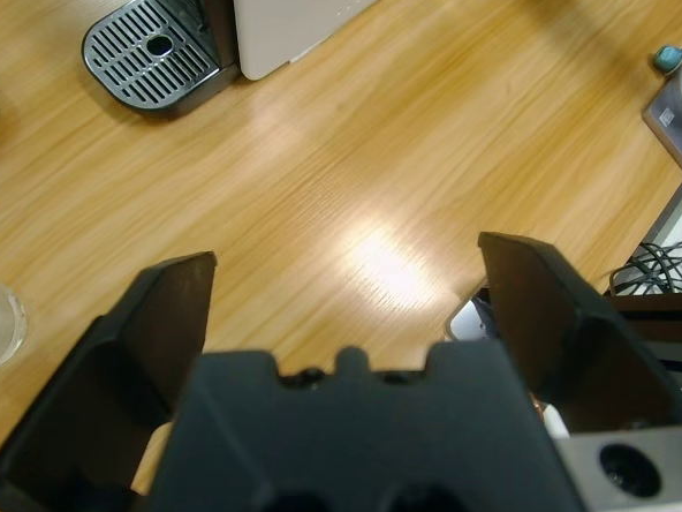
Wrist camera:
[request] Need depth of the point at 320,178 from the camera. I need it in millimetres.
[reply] 310 mm
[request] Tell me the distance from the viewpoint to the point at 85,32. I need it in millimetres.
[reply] 261 mm
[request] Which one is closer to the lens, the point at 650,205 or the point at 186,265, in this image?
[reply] the point at 186,265
